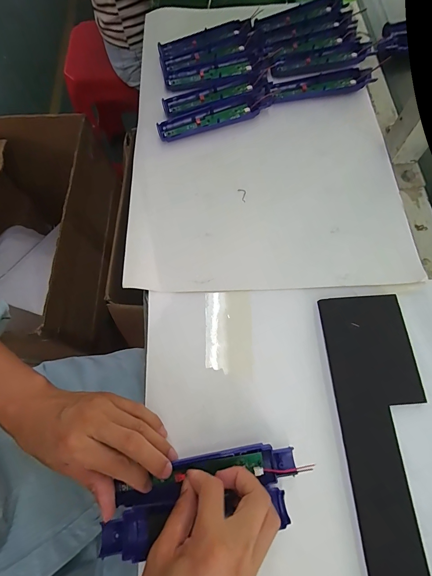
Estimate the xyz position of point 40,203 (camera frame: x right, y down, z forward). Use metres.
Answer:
(-0.583, -0.280, 1.000)

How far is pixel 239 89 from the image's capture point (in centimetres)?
48.0

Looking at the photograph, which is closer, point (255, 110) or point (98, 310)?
point (255, 110)

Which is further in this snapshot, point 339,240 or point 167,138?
point 167,138

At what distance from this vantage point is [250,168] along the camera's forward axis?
17.01 inches

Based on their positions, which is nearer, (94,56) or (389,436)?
(389,436)

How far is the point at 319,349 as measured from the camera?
1.155 ft

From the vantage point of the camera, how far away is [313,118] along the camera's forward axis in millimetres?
467

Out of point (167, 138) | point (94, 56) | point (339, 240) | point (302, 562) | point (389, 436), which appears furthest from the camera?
point (94, 56)

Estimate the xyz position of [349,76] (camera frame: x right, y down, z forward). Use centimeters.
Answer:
(22.0, -34.9, 49.6)

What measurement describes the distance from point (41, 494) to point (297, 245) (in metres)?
0.421

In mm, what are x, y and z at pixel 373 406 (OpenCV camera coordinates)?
(169, 127, 324)

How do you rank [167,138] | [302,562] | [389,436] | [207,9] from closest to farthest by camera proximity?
1. [302,562]
2. [389,436]
3. [167,138]
4. [207,9]

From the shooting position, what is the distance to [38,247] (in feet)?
2.875

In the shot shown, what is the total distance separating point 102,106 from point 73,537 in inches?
44.98

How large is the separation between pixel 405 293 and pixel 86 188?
2.357ft

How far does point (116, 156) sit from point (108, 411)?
3.944ft

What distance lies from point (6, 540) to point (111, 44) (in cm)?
109.2

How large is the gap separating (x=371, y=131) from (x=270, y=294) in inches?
11.95

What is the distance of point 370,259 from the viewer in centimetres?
38.1

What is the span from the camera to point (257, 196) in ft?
1.380

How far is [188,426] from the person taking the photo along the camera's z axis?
0.332 metres

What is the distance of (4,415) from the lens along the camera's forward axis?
0.937 feet
